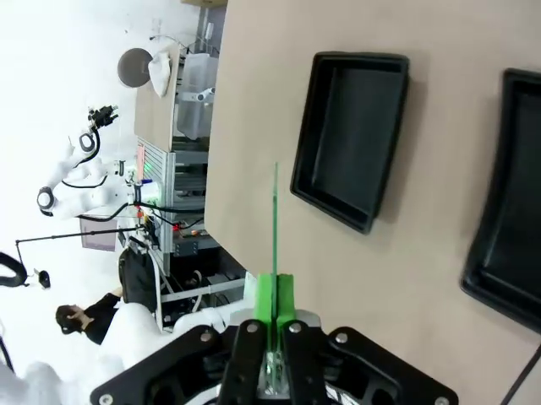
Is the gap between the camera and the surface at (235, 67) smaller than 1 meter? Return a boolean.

True

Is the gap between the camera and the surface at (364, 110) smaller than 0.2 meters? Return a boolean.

False

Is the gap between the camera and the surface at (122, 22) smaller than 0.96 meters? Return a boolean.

False

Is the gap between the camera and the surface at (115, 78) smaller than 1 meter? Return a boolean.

False

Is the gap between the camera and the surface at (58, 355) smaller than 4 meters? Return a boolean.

True

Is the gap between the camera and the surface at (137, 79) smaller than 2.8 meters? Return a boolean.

True

